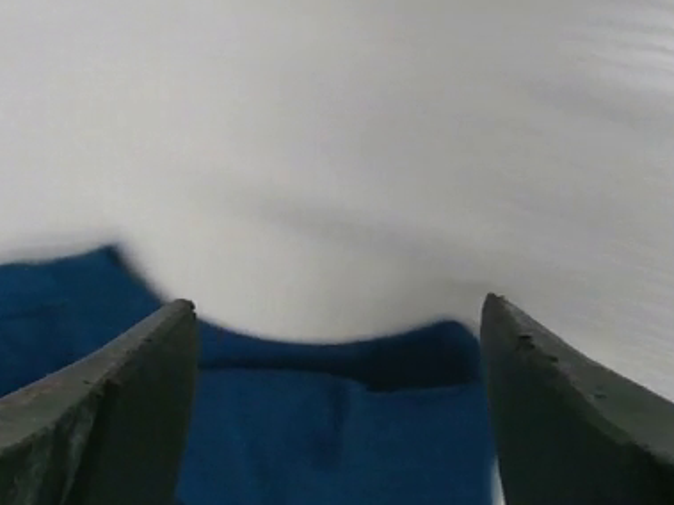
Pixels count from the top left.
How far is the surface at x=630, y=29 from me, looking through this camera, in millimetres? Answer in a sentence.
The surface at x=630, y=29 sits 190 mm from the camera.

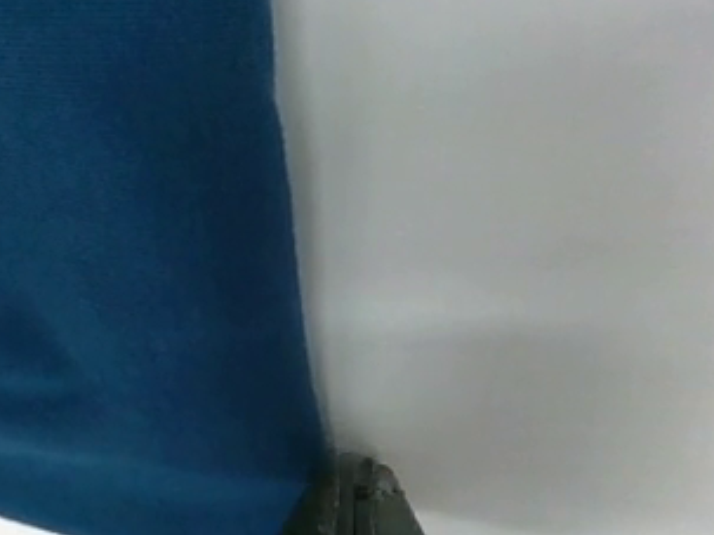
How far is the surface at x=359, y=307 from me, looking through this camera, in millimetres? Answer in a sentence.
The surface at x=359, y=307 sits 135 mm from the camera.

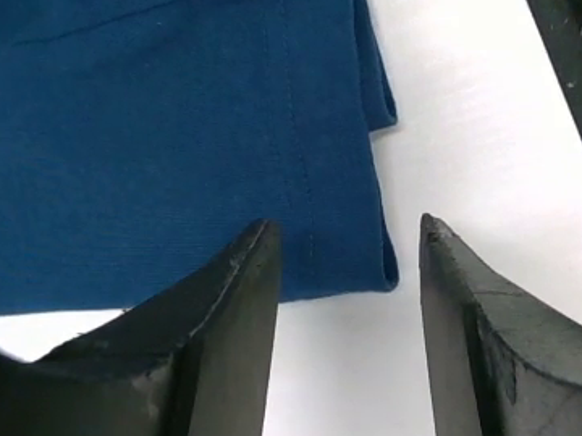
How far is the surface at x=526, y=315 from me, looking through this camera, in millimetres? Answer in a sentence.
The surface at x=526, y=315 sits 88 mm from the camera.

